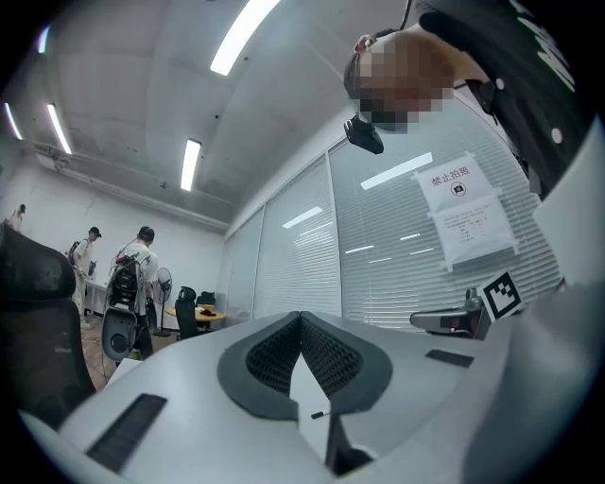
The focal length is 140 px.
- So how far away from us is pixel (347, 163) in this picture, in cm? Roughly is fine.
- 96 centimeters
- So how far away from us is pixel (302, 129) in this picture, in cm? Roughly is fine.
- 173 centimeters
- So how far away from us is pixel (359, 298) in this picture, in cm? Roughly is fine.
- 67 centimeters
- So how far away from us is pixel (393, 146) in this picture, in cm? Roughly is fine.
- 69 centimeters
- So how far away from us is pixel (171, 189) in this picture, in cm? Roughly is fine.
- 281 centimeters
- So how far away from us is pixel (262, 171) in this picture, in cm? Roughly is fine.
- 256 centimeters
